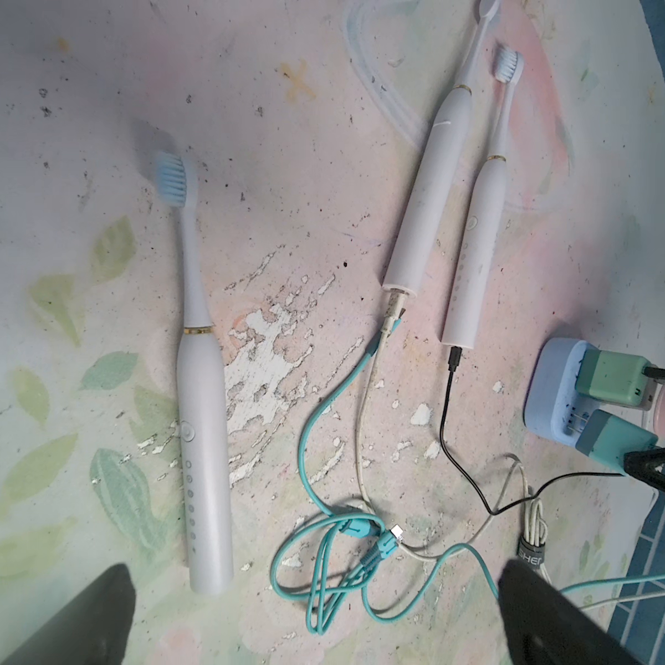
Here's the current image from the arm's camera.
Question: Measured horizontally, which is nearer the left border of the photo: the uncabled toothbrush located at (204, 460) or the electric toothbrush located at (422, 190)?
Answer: the uncabled toothbrush

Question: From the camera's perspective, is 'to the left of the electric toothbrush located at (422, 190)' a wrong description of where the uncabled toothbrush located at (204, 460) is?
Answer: no

